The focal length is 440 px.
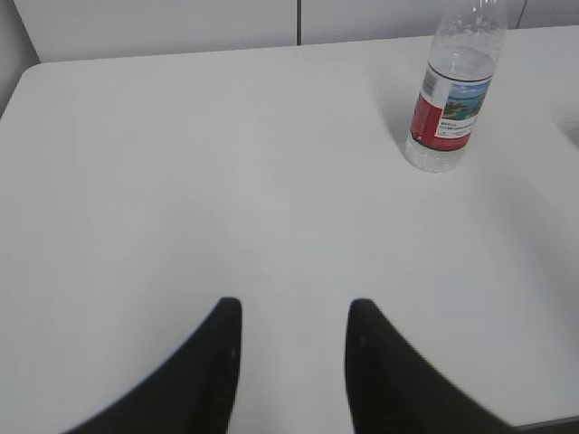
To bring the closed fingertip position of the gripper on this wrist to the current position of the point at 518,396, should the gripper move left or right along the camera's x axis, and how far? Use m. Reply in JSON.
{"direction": "right", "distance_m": 0.167}

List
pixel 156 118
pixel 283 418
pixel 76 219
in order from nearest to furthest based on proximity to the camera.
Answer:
pixel 283 418, pixel 76 219, pixel 156 118

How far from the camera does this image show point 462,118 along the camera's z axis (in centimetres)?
43.8

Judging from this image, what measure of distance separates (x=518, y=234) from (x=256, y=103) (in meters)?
0.352

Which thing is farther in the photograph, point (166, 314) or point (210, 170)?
point (210, 170)

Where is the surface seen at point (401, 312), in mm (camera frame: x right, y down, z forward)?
(95, 94, 381)

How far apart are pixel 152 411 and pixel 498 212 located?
45.4 cm

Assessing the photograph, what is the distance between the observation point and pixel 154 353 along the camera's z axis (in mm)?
359

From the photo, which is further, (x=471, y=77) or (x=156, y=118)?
(x=156, y=118)

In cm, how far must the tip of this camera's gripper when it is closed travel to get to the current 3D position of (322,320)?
26.6

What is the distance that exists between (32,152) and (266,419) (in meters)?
0.418

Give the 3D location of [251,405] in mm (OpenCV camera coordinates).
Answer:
(-28, 150, 331)

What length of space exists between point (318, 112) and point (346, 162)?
0.101 meters

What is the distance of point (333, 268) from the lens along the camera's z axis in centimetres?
41.2

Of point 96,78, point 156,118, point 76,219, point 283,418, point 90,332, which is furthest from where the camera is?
point 96,78

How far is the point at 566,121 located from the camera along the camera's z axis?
22.00 inches

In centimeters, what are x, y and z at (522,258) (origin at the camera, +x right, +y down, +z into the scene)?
(21.7, 5.2, 41.7)

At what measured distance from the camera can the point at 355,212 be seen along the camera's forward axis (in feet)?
1.508

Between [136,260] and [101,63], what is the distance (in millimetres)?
389

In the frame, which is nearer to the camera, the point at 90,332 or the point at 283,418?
the point at 283,418

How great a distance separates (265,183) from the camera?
0.491 m

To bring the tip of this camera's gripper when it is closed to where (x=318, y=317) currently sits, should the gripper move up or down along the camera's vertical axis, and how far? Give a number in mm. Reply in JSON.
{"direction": "down", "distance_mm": 63}

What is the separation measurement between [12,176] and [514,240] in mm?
537

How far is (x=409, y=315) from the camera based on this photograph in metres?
0.379

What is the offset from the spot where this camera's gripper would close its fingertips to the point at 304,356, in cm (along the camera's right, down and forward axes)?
(0.9, 8.8, 23.6)

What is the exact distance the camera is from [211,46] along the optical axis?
2.309ft

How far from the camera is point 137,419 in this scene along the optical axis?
67 millimetres
